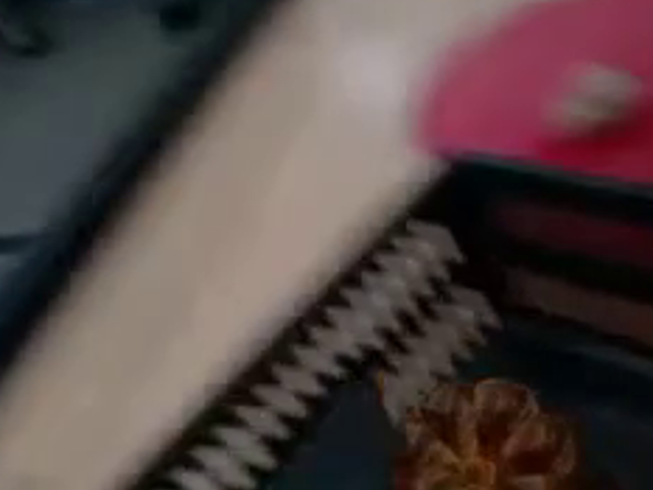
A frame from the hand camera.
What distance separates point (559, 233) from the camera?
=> About 8.9 inches.
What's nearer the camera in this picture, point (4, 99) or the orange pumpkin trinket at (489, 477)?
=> The orange pumpkin trinket at (489, 477).
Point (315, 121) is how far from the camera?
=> About 16.2 inches.
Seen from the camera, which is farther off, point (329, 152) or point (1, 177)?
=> Point (1, 177).
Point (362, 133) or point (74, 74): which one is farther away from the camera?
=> Point (74, 74).
